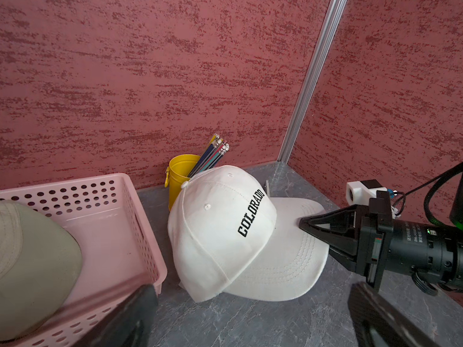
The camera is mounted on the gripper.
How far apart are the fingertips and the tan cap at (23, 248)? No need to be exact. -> 39 centimetres
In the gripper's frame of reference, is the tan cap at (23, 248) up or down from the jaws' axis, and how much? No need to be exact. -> 13 centimetres down
